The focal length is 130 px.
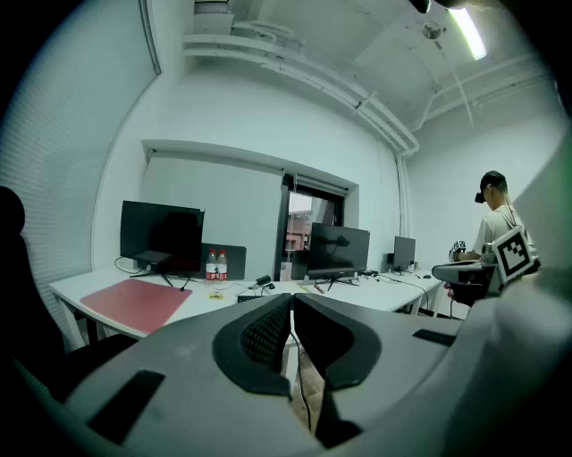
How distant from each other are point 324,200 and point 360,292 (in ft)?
3.677

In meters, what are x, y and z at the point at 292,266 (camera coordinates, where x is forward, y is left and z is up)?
(0.990, -0.032, -0.289)

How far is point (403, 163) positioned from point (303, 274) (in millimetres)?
2583

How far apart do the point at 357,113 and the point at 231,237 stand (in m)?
2.098

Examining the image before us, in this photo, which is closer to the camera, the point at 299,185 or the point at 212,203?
the point at 212,203

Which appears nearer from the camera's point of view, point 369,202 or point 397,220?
point 369,202

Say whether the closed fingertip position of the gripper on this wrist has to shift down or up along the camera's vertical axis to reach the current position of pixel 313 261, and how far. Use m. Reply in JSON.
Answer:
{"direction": "down", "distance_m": 0.168}

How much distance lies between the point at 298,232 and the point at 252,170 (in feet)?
2.600

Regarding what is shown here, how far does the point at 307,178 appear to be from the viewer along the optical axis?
4.409ft

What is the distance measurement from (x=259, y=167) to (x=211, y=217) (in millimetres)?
609

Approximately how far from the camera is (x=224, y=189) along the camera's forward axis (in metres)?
1.040

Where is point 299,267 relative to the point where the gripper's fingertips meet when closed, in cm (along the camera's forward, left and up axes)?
(89.4, -7.9, -24.8)

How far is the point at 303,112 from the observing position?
1.200 meters

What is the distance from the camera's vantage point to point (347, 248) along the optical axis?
3.228 ft

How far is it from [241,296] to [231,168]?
3.306ft

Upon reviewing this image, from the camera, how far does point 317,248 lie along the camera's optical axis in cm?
89.1

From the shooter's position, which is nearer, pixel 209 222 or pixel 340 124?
pixel 209 222

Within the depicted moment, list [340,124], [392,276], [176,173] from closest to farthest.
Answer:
[176,173]
[392,276]
[340,124]

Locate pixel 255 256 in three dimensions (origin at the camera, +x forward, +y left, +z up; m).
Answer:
(1.117, 0.283, -0.244)

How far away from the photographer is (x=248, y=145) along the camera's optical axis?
0.977 m

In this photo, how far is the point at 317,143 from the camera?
1.228 meters

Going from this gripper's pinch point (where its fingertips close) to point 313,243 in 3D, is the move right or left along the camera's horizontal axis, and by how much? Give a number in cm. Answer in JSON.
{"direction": "right", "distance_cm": 15.6}

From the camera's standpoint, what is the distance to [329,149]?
127.7 centimetres

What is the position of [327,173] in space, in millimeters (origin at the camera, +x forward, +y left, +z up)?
(1252, -386, 540)

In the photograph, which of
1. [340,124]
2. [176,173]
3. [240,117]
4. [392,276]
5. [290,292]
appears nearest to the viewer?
[290,292]

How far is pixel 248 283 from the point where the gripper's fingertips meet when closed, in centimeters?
86.3

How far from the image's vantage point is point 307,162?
1.165 m
